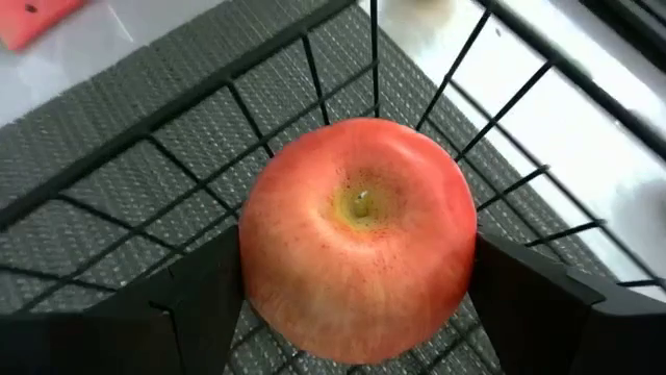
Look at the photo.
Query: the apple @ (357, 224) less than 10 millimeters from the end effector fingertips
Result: No.
